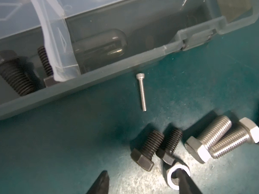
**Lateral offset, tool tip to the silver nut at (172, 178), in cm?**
3.1 cm to the right, approximately.

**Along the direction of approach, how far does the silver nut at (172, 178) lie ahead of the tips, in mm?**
That'd be 34 mm.

